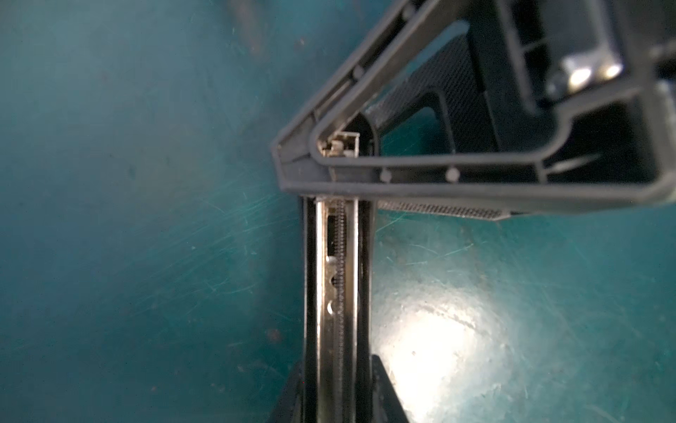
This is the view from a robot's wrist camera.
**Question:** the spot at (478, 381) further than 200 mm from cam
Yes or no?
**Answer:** no

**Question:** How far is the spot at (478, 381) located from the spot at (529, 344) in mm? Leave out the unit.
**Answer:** 30

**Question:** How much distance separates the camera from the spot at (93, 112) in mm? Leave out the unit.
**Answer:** 109

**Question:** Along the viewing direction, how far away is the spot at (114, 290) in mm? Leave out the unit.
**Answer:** 102

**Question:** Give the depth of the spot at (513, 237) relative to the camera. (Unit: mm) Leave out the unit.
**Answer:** 117

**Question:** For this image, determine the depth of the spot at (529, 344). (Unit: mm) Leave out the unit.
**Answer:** 112

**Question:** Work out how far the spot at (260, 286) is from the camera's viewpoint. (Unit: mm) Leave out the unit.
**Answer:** 106

